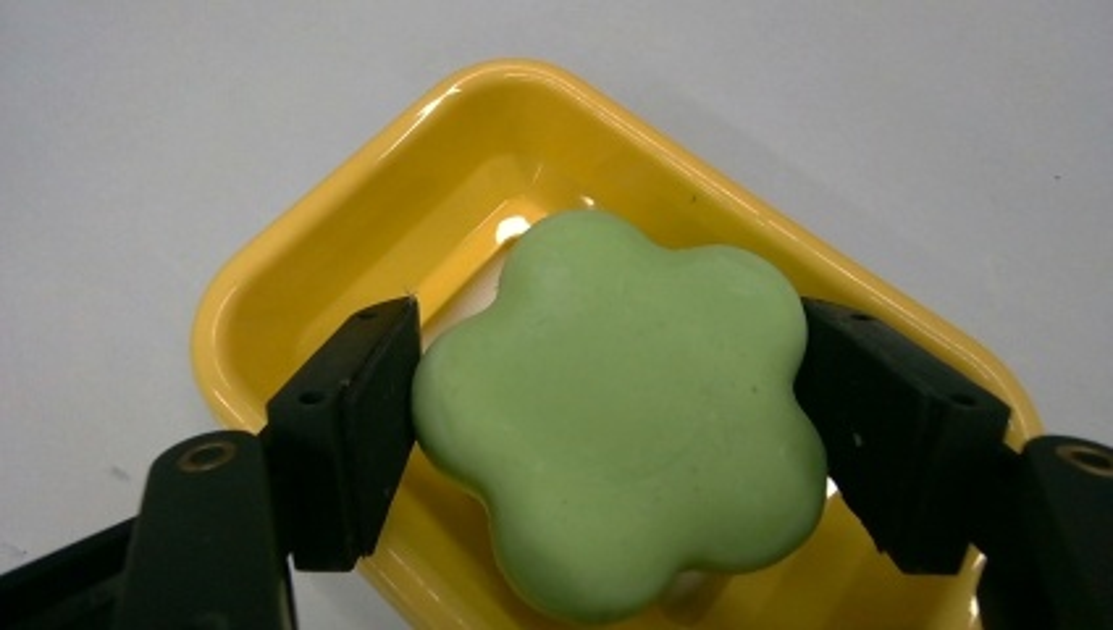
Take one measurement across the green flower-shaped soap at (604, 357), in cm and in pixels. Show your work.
Physical size ~ 5.6 cm
Opposite edges: (553, 215), (682, 573)
Size in pixels = sqrt((682 - 553)**2 + (573 - 215)**2) = 381 px
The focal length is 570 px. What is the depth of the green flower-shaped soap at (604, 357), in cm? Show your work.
Depth = focal length * physical size / size in pixels = 570 * 5.6 / 381 = 8.4 cm
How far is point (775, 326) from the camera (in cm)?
8.4
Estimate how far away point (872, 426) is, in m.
0.074
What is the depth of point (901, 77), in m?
0.163
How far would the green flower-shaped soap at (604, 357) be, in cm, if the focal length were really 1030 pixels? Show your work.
Depth = focal length * physical size / size in pixels = 1030 * 5.6 / 381 = 15.1 cm
